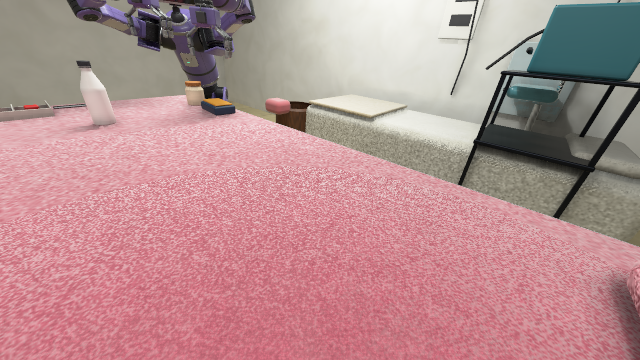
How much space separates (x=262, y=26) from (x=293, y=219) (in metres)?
4.157

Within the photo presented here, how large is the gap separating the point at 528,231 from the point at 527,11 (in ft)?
7.692

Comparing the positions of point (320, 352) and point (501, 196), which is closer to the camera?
point (320, 352)

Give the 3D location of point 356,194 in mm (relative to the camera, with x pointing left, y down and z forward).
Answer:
(-79, 31, 512)

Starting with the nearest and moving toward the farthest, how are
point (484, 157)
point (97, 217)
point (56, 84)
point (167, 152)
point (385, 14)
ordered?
point (97, 217)
point (167, 152)
point (484, 157)
point (385, 14)
point (56, 84)

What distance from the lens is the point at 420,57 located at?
7.974 feet

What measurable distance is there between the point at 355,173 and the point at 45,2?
4524mm

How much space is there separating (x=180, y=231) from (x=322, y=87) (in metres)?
3.270

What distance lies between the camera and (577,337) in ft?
0.892

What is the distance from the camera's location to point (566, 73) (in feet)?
3.909

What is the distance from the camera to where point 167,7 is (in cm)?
369.4

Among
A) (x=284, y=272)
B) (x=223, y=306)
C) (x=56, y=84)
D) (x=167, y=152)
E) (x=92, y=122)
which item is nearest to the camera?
(x=223, y=306)

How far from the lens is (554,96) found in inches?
63.38

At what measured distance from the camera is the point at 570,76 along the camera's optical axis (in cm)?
119.5

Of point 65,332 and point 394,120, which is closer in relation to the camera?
point 65,332

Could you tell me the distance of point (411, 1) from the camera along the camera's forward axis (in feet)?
7.616

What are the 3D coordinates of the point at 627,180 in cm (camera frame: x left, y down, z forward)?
(-155.5, 0.3, 120.3)

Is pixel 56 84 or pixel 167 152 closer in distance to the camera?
pixel 167 152

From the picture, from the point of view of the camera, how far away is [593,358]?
0.830 feet

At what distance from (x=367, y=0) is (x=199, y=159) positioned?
9.353ft

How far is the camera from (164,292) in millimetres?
286

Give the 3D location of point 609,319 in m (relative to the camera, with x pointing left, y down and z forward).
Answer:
(-0.358, 0.173, 0.294)

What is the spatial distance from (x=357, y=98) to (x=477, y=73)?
43.92 inches
